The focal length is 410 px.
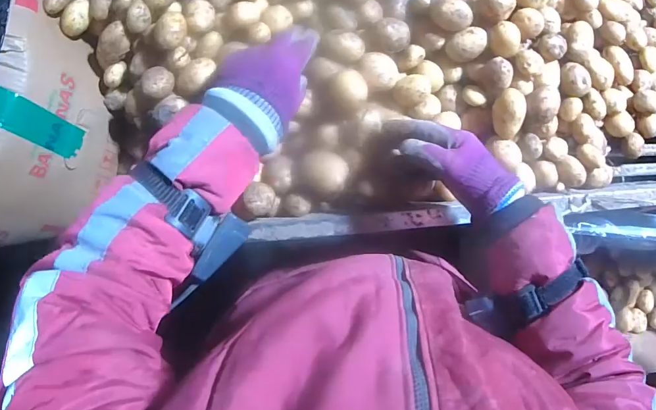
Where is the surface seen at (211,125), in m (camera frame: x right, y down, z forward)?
(-0.099, -0.068, 0.330)

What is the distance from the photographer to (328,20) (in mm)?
465

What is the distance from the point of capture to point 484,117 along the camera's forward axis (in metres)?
0.47

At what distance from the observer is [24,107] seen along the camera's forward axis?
352 mm

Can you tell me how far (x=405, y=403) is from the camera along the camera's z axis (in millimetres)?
174

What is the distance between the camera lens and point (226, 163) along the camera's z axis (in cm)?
34.1

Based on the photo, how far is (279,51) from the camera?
0.43 meters

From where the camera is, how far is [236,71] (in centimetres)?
43.7

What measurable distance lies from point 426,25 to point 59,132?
0.46m

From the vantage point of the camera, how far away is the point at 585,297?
1.040 ft

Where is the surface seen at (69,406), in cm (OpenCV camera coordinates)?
(-14.7, 11.1, 17.3)

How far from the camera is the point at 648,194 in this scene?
1.449 ft

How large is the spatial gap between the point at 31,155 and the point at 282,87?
30.4cm

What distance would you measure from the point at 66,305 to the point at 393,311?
0.22 meters

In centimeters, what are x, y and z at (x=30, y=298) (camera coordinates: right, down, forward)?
(-20.1, 6.0, 21.4)
